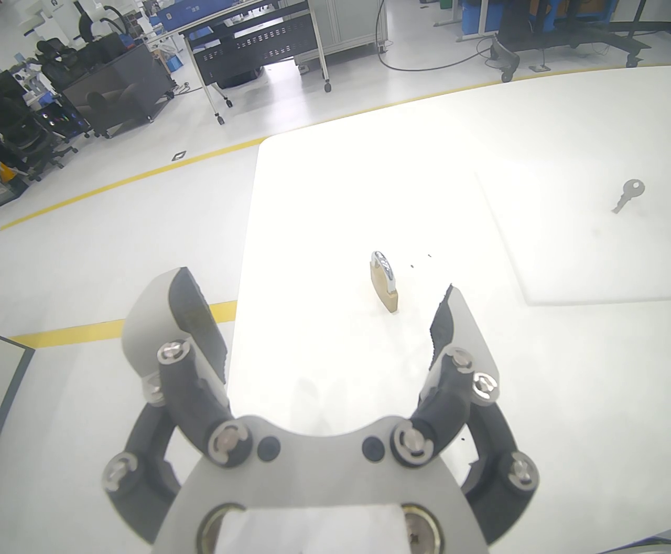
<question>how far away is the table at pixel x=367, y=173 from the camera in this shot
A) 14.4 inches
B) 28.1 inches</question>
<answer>A</answer>
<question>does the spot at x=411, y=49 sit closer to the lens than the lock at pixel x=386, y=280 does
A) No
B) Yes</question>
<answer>A</answer>
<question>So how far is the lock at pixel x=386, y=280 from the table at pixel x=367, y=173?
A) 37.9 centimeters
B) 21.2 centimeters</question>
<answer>B</answer>
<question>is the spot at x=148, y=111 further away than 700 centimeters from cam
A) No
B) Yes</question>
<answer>A</answer>
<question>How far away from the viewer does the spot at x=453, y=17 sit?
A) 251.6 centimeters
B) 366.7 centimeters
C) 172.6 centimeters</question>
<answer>A</answer>
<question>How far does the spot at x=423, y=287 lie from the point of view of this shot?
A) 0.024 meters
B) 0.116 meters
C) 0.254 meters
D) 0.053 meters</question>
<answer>C</answer>
